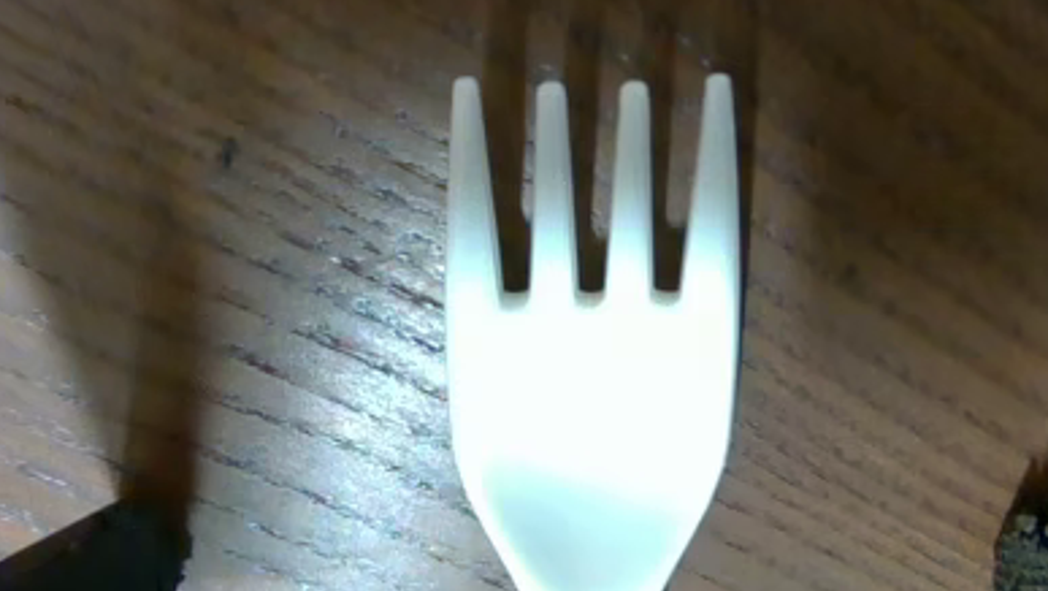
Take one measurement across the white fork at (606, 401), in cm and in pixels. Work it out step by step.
Real size: about 2.6 cm
Opposite edges: (450, 401), (732, 401)
Apparent size = 732 - 450 = 282 px
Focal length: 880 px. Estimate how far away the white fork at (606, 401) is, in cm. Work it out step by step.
Depth = focal length * real size / apparent size = 880 * 2.6 / 282 = 8.1 cm
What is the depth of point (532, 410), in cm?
8.0
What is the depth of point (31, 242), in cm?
7.7
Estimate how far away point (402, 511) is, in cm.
9.3
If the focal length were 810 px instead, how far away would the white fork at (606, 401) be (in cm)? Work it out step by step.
Depth = focal length * real size / apparent size = 810 * 2.6 / 282 = 7.5 cm
